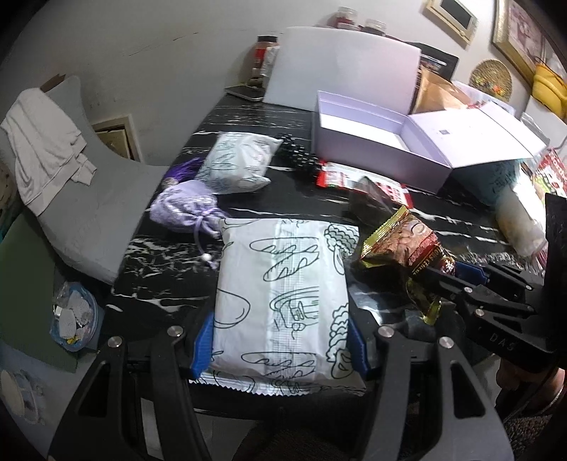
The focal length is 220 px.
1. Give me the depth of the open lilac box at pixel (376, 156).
0.279m
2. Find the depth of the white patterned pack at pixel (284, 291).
0.093m
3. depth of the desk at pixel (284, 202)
0.247m
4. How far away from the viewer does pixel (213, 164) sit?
0.224m
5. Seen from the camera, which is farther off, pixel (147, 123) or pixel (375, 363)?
pixel (147, 123)
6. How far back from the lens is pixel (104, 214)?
0.541m
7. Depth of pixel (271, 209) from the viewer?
0.237m
